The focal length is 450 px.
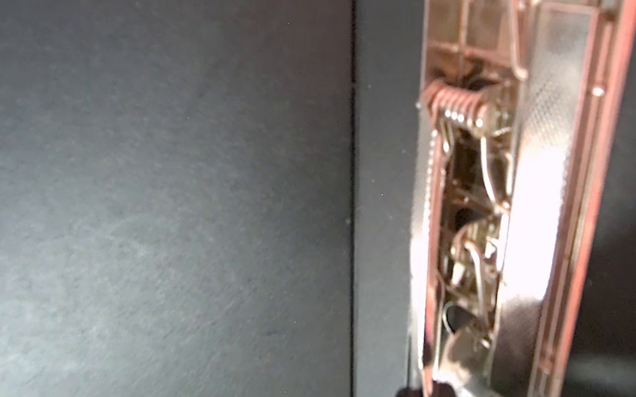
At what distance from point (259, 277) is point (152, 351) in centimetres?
2.8

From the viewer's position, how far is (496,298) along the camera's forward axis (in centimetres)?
8.6

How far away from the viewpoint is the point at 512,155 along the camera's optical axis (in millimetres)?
75

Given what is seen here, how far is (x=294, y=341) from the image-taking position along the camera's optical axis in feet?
0.420

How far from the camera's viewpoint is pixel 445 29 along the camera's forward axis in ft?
0.259

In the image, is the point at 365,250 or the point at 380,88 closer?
the point at 380,88

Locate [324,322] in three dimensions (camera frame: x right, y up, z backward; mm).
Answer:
(3, -31, -128)

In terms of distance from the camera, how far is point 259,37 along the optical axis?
0.312 ft

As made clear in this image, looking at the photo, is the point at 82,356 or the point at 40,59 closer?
the point at 40,59

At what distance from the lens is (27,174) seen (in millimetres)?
98

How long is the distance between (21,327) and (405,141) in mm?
85

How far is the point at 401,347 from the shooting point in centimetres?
12.0

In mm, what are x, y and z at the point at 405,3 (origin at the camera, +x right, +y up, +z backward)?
(17, 36, -85)

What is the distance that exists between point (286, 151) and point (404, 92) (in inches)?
1.19

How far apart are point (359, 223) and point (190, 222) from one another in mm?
39

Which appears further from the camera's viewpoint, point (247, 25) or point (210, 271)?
point (210, 271)

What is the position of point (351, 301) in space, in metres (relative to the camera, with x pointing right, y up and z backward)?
(0.010, -0.026, -0.127)

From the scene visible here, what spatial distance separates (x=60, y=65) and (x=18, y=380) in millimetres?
64

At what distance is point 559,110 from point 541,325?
0.038 metres

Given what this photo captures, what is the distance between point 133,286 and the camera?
11.2 centimetres

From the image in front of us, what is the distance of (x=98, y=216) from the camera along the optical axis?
10.4 cm
